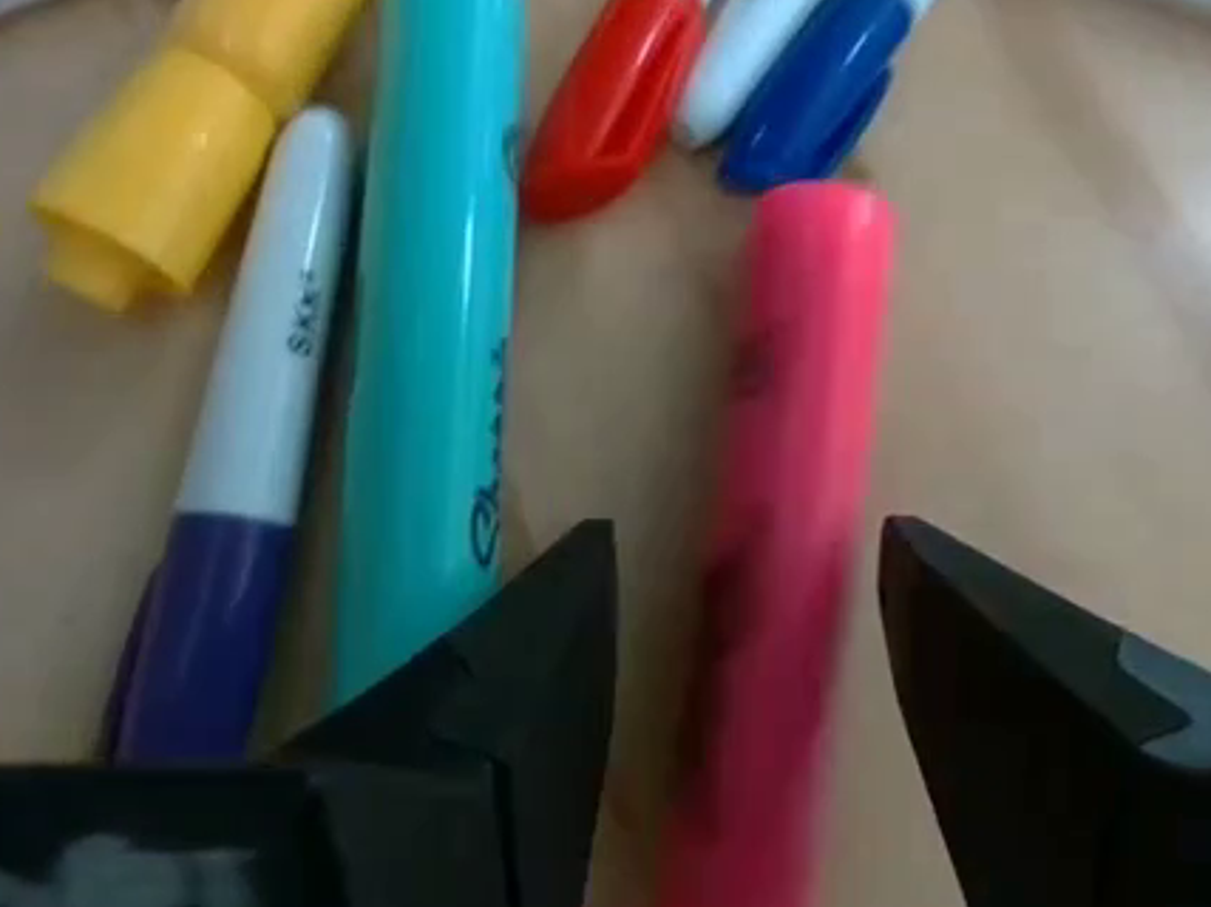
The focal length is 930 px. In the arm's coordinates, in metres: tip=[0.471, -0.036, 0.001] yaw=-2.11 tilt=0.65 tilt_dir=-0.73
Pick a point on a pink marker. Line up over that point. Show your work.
Pink marker: at (775, 486)
Where the gripper would land: (765, 571)
Error right in the picture ~ -0.001 m
Error up in the picture ~ 0.009 m
Picture right, in the arm's axes = (cos(yaw), sin(yaw)) = (cos(-2.11), sin(-2.11)) = (-0.513, -0.858)
Picture up, in the arm's axes = (-sin(yaw), cos(yaw)) = (0.858, -0.513)
Move = error right * picture right + error up * picture up = -0.001 * (-0.513, -0.858) + 0.009 * (0.858, -0.513) = (0.008, -0.004) m
New position = tip + move = (0.471, -0.036) + (0.008, -0.004) = (0.479, -0.040) m
Distance to move = sqrt(0.008**2 + (-0.004)**2) = 0.009 m
Lined up already (within 0.02 m)? 0.009 < 0.02, so yes
